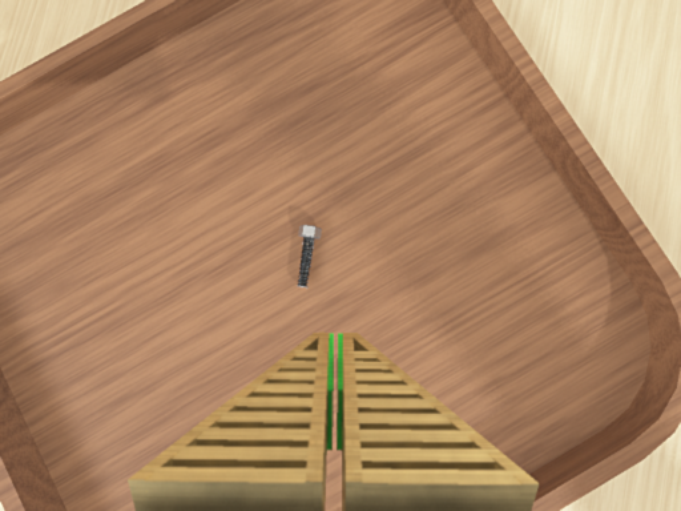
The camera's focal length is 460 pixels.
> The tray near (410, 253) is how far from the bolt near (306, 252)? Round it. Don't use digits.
five centimetres
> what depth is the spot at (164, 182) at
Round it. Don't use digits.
twenty-three centimetres
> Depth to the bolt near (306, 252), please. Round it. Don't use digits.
twenty-one centimetres
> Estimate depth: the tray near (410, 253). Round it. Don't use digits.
twenty-two centimetres
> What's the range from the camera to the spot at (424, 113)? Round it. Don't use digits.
twenty-three centimetres
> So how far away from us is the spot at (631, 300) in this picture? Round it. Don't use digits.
twenty-one centimetres
